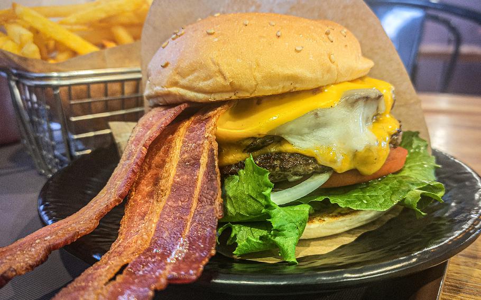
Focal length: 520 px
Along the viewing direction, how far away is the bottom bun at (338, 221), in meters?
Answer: 0.251 m or so.
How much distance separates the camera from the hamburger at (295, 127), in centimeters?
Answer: 25.3 cm or so.
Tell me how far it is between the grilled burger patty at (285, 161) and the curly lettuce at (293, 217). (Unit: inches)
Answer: Around 1.3 in.
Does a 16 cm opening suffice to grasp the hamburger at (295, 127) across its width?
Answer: Yes.
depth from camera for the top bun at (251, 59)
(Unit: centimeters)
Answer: Roughly 24.5 cm.
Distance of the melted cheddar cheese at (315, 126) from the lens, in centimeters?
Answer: Depth: 25.4 cm.
